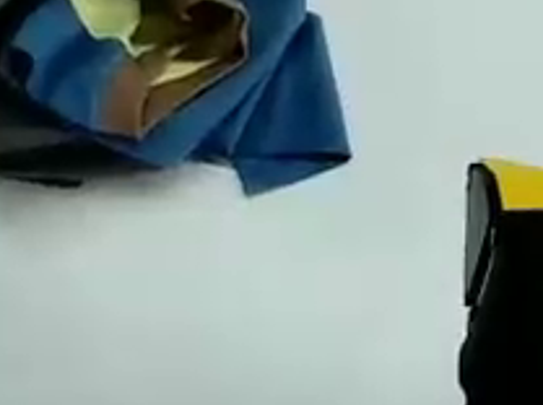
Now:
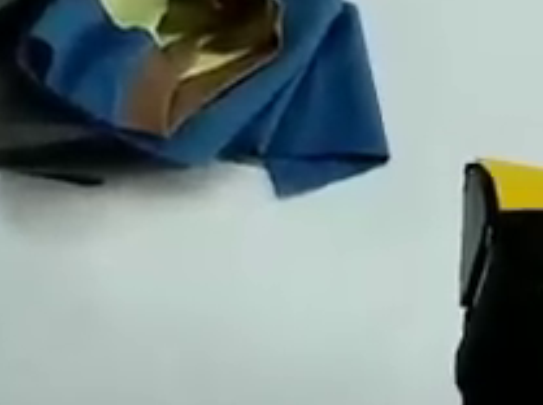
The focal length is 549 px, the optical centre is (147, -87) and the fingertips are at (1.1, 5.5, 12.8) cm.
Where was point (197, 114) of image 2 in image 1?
[169, 118]
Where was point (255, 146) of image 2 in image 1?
[224, 147]
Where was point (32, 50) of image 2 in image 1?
[13, 60]
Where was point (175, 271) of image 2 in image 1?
[151, 266]
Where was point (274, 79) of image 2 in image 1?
[240, 85]
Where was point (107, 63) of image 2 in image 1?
[82, 72]
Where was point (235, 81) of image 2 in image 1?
[204, 87]
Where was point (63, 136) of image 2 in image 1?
[44, 140]
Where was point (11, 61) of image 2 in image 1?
out of view
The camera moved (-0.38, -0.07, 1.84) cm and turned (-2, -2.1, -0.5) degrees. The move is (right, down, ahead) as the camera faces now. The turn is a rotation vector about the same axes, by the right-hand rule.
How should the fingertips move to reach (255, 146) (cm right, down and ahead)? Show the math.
In image 1: (224, 147)
Lens distortion: large, but it mostly cancels out here
Without the rotation = (224, 147) rotated by (2, 2.1, 0.5) degrees = (241, 127)
Disparity in y = 127 - 146 = -19 px
Pixels from centre = 127 - (-87) = 214 px
Depth = (focal length * move down - pixels from centre * move ahead) / disparity = (549 * (-0.07) - 214 * 1.84) / (-19) = (-38.43 - 393.76) / (-19) = -432.19 / (-19) = 22.7 cm
Right of the camera: about 4.8 cm
Down from the camera: about 10.5 cm
From the fingertips = (right, down, depth) - fingertips = (4.8, 10.5, 22.7) - (1.1, 5.5, 12.8) = (3.7, 5.0, 9.9) cm
Is that point where the fingertips would close? no
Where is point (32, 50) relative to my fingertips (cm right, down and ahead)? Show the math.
In image 1: (13, 60)
Lens distortion: too large to triangulate
Depth by eye: about 22.4 cm
Right of the camera: about -4.9 cm
Down from the camera: about 5.8 cm
From the fingertips = (right, down, depth) - fingertips = (-4.9, 5.8, 22.4) - (1.1, 5.5, 12.8) = (-6.0, 0.3, 9.6) cm
Is that point where the fingertips would close? no
